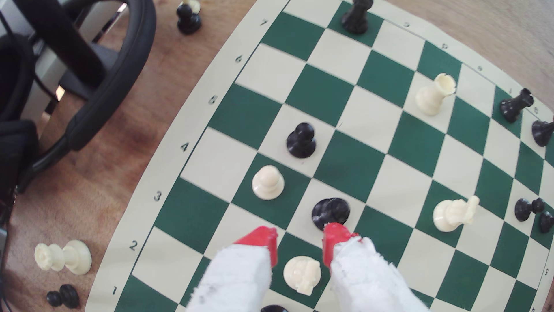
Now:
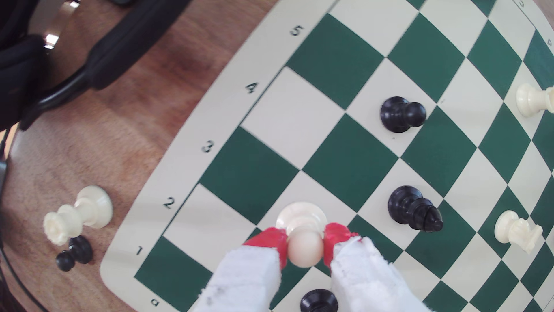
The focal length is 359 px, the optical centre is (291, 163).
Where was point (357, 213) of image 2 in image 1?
[285, 231]
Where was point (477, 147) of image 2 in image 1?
[386, 154]
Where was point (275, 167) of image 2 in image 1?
[210, 204]
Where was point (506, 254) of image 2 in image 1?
[458, 242]
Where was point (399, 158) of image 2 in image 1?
[312, 178]
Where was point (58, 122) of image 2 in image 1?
[47, 193]
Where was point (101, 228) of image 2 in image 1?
[84, 275]
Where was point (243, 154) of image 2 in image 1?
[184, 197]
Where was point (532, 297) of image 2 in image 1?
[515, 279]
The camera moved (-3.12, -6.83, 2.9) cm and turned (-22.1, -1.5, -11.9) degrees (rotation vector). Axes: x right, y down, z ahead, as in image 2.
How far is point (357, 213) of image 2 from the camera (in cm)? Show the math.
Match in image 1: (285, 231)
Lens distortion: small
With the camera's turn undone = (285, 231) rotated by (22.1, 1.5, 11.9) degrees = (295, 90)
Parallax in y = 90 - 213 = -123 px
Pixels from centre = 90 - 163 = -73 px
Depth = (focal length · move down - pixels from centre · move ahead) / parallax = (359 · (-6.83) - (-73) · 2.9) / (-123) = (-2451.97 - (-211.7)) / (-123) = -2240.27 / (-123) = 18.2 cm
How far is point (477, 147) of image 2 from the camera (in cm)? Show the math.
Match in image 1: (386, 154)
Lens distortion: too large to triangulate
Depth by eye ≈ 18.2 cm
